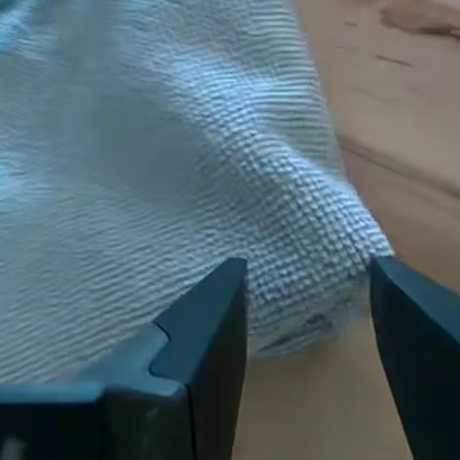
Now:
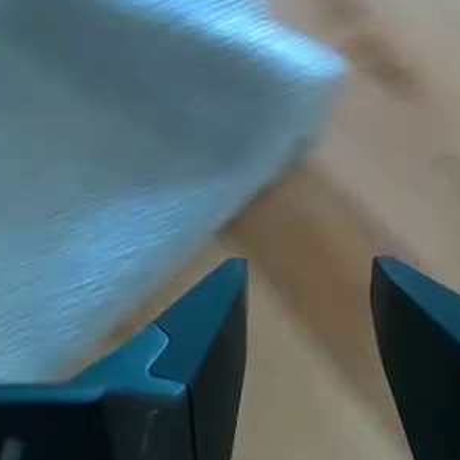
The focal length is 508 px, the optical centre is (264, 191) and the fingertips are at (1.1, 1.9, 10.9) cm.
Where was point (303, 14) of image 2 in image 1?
[324, 1]
